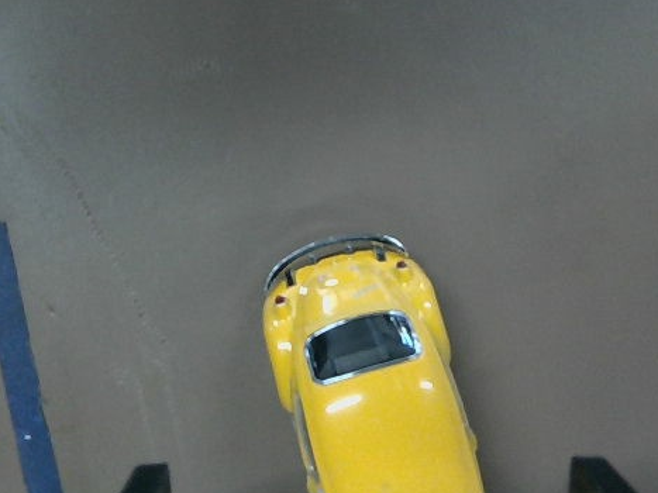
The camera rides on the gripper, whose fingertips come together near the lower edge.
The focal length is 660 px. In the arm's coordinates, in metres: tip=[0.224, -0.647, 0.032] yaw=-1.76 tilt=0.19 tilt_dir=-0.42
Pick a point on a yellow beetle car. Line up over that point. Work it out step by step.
Yellow beetle car: at (376, 426)
Where the gripper would land: (365, 476)
Error right in the picture ≈ 0.002 m
Error up in the picture ≈ 0.014 m
Picture right, in the arm's axes = (cos(yaw), sin(yaw)) = (cos(-1.76), sin(-1.76)) = (-0.188, -0.982)
Picture up, in the arm's axes = (-sin(yaw), cos(yaw)) = (0.982, -0.188)
Move = error right × picture right + error up × picture up = 0.002 × (-0.188, -0.982) + 0.014 × (0.982, -0.188) = (0.013, -0.005) m
New position = tip + move = (0.224, -0.647) + (0.013, -0.005) = (0.237, -0.652) m
Distance to move = √(0.013² + (-0.005)²) = 0.014 m
Already lined up (within 0.02 m)? 0.014 < 0.02, so yes
